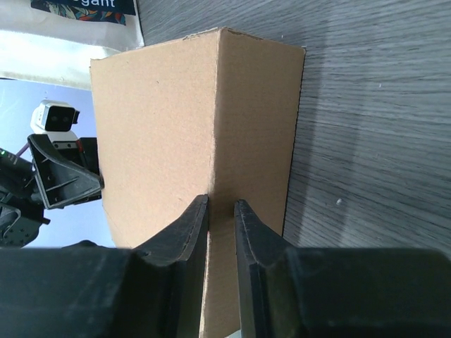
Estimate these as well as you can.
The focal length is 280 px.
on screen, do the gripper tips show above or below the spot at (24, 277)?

The gripper tips appear above the spot at (24, 277) in the image.

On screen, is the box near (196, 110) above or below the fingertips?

The box near (196, 110) appears above the fingertips in the shot.

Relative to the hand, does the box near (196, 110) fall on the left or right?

Left for the box near (196, 110).

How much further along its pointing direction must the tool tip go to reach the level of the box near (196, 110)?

33 millimeters more.

